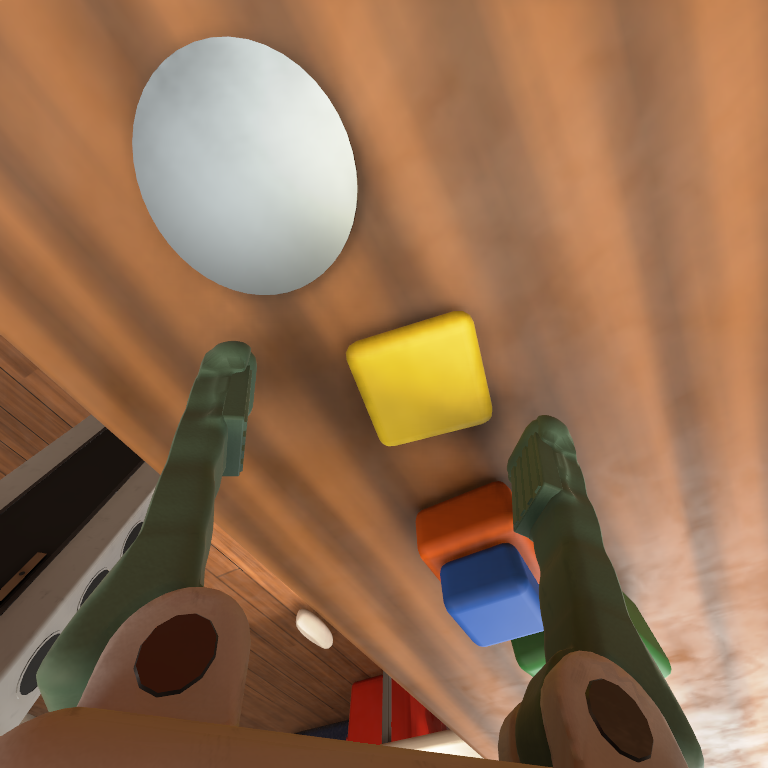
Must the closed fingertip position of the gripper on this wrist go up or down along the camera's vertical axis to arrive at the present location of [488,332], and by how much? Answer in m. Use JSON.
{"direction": "up", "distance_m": 0.030}

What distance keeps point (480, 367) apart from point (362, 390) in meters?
0.046

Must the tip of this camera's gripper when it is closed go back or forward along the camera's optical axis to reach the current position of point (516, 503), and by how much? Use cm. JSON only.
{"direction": "back", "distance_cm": 1.9}

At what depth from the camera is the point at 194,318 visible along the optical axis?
0.449ft

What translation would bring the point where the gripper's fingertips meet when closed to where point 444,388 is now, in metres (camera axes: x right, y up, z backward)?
(0.021, 0.009, 0.000)

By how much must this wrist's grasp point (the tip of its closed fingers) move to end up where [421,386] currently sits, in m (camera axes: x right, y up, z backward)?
(0.012, 0.009, 0.000)

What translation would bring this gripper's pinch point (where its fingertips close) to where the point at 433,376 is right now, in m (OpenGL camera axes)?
(0.016, 0.013, 0.002)

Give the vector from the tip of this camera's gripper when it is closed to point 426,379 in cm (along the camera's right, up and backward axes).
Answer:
(1.4, 1.2, 0.1)

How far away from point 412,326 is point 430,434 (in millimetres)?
46

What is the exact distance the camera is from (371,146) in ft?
0.361

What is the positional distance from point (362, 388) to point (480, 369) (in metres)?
0.046

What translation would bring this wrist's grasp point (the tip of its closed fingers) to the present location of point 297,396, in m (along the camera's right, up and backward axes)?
(-0.040, 0.005, -0.017)

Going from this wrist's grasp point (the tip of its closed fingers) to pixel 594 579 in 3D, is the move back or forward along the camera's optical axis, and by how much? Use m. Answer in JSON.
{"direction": "back", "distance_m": 0.058}

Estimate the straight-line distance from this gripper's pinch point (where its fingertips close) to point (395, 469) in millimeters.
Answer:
47

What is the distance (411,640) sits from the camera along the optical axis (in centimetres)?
24.1

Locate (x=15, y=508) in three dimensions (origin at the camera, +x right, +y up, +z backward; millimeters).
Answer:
(-510, -172, -487)

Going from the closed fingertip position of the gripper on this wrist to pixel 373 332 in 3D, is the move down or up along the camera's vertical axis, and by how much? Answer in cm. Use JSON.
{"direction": "up", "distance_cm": 3.1}

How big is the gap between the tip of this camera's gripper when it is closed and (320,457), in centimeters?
5.3

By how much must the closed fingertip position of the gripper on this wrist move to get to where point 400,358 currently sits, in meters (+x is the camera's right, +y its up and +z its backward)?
(0.003, 0.020, 0.005)

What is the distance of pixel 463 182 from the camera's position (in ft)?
0.374
